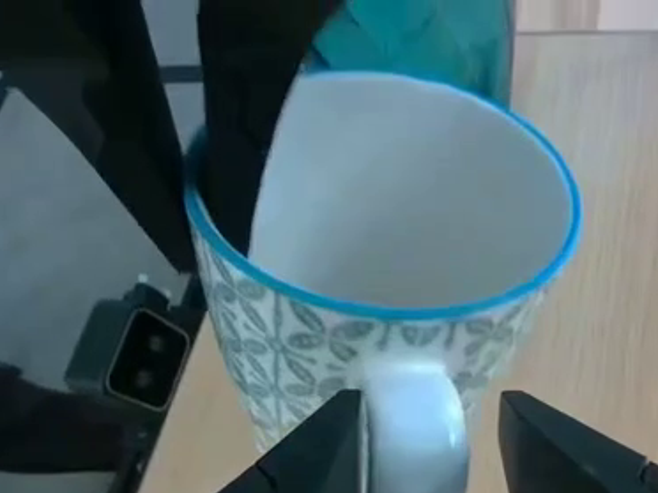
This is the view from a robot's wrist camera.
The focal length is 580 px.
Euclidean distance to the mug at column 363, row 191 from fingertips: 67 millimetres
